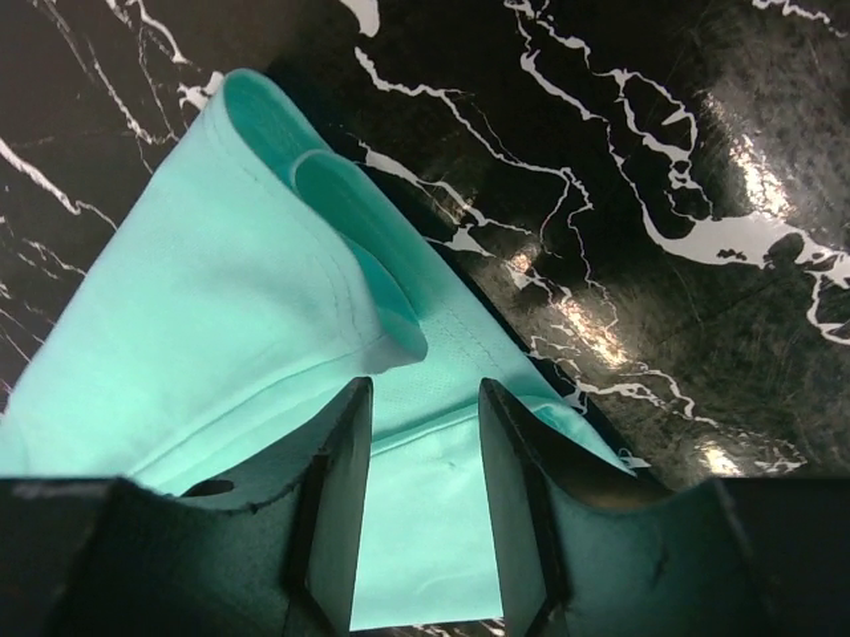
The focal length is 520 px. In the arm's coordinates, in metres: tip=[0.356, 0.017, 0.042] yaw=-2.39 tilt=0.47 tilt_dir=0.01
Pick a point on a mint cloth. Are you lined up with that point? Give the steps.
Mint cloth: pixel (260, 279)
Going straight down, the gripper lands at: (455, 338)
Gap right in the picture: about -0.063 m
Gap up in the picture: about 0.018 m
Picture right, in the arm's axes = (cos(yaw), sin(yaw)) = (cos(-2.39), sin(-2.39)) = (-0.731, -0.683)
Picture up, in the arm's axes = (-sin(yaw), cos(yaw)) = (0.683, -0.731)
Move = gap right * picture right + gap up * picture up = -0.063 * (-0.731, -0.683) + 0.018 * (0.683, -0.731) = (0.058, 0.030) m
Target = tip + move = (0.356, 0.017) + (0.058, 0.030) = (0.414, 0.047) m
Length of the move = sqrt(0.058^2 + 0.030^2) = 0.065 m
Lined up (within 0.02 m)? 0.065 >= 0.02, so no
